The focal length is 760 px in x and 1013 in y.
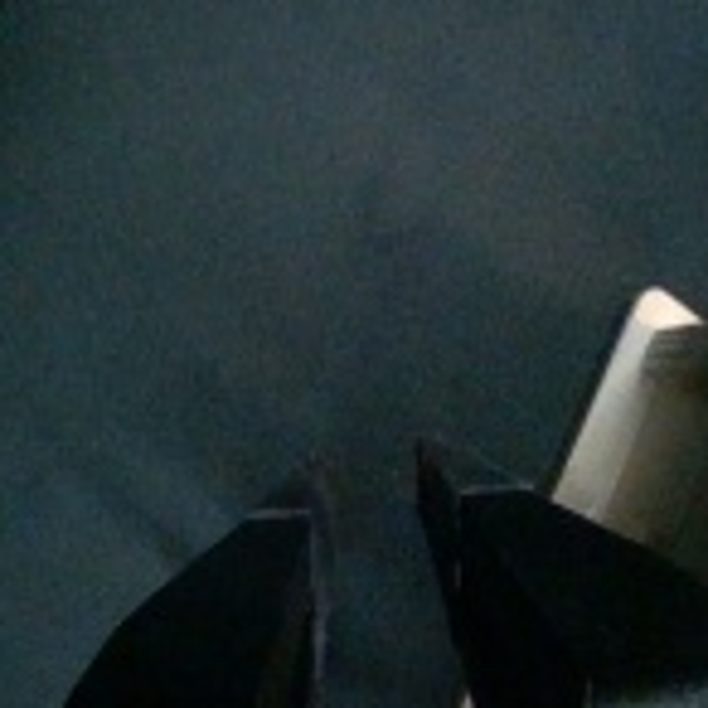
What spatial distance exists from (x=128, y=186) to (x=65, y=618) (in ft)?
0.410

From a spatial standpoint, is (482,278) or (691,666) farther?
(482,278)

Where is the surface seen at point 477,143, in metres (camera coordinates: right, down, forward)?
(0.047, -0.061, 0.290)

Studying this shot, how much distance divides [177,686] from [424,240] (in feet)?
0.743

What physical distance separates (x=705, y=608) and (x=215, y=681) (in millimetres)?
52

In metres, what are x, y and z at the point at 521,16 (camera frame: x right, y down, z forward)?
(0.064, -0.097, 0.289)

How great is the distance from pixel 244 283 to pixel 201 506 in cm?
6.6

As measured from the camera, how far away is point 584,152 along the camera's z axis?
0.291 m

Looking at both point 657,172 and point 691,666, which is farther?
point 657,172

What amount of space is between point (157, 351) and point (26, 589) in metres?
0.084

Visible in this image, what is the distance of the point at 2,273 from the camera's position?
284mm

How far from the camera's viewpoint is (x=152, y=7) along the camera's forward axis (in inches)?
11.19

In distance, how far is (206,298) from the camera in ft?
0.944

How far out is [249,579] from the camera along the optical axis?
0.096 metres

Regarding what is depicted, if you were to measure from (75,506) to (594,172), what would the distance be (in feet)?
0.723

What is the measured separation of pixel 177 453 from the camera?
11.35 inches

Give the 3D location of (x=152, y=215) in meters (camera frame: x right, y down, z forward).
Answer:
(-0.076, -0.039, 0.286)

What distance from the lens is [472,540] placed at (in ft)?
0.362

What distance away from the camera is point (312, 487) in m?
0.126

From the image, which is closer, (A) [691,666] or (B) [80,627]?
(A) [691,666]

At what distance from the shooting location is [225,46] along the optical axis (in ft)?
0.937
